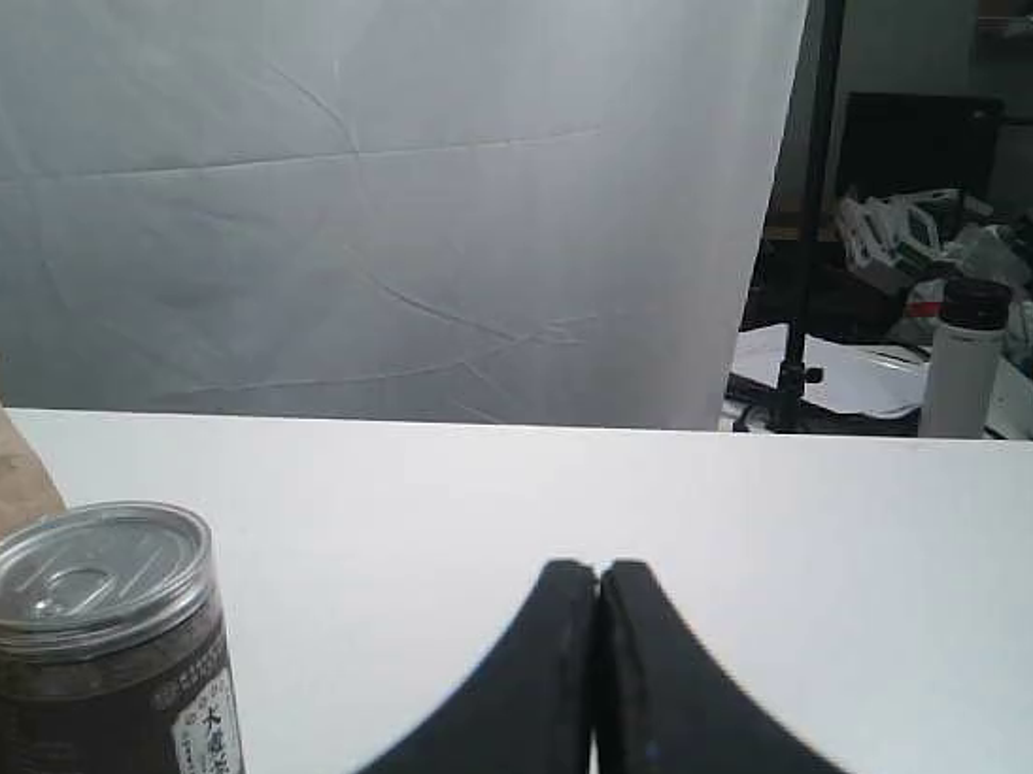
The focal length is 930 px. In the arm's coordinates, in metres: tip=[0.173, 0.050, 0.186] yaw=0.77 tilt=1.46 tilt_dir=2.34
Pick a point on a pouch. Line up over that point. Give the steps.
Pouch: pixel (10, 482)
Where the gripper would land: below the picture
Gap right in the picture ≈ -0.207 m
Gap up in the picture ≈ 0.208 m
Picture right, in the arm's axes = (cos(yaw), sin(yaw)) = (cos(0.77), sin(0.77)) = (0.718, 0.696)
Picture up, in the arm's axes = (-sin(yaw), cos(yaw)) = (-0.696, 0.718)
Move = gap right × picture right + gap up × picture up = -0.207 × (0.718, 0.696) + 0.208 × (-0.696, 0.718) = (-0.293, 0.005) m
New position = tip + move = (0.173, 0.050) + (-0.293, 0.005) = (-0.120, 0.055) m
Length of the move = √((-0.293)² + 0.005²) = 0.293 m
Lined up already (within 0.02 m)? 0.293 ≥ 0.02, so no
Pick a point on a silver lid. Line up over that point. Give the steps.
Silver lid: pixel (99, 572)
Where the gripper would land: below the picture
Gap right in the picture ≈ -0.150 m
Gap up in the picture ≈ 0.153 m
Picture right, in the arm's axes = (cos(yaw), sin(yaw)) = (cos(0.77), sin(0.77)) = (0.718, 0.696)
Picture up, in the arm's axes = (-sin(yaw), cos(yaw)) = (-0.696, 0.718)
Move = gap right × picture right + gap up × picture up = -0.150 × (0.718, 0.696) + 0.153 × (-0.696, 0.718) = (-0.214, 0.005) m
New position = tip + move = (0.173, 0.050) + (-0.214, 0.005) = (-0.041, 0.055) m
Length of the move = √((-0.214)² + 0.005²) = 0.214 m
Lined up already (within 0.02 m)? 0.214 ≥ 0.02, so no
